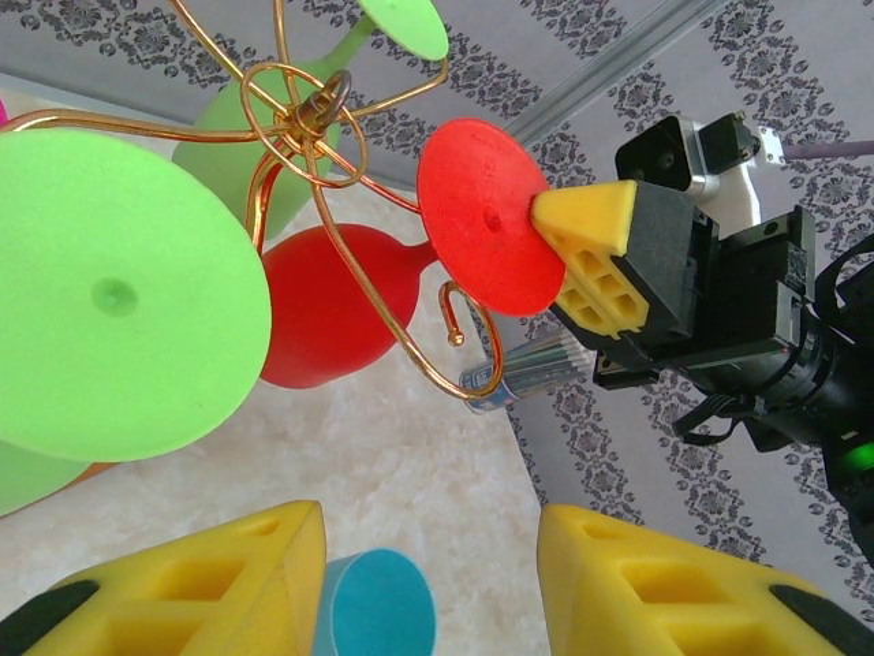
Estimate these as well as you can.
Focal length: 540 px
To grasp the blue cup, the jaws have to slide left.
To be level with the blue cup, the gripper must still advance 17.5 cm.
